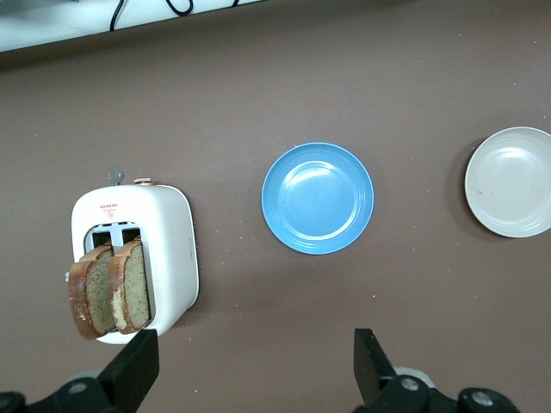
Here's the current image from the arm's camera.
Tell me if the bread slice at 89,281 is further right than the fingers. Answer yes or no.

no

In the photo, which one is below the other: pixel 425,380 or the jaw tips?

pixel 425,380

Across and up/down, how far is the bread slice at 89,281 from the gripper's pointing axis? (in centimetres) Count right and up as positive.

[-21.6, -4.3]

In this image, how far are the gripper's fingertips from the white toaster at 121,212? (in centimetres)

35.7

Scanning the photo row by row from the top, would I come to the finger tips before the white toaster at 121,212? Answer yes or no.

no

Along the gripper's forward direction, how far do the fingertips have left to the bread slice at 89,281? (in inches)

8.9

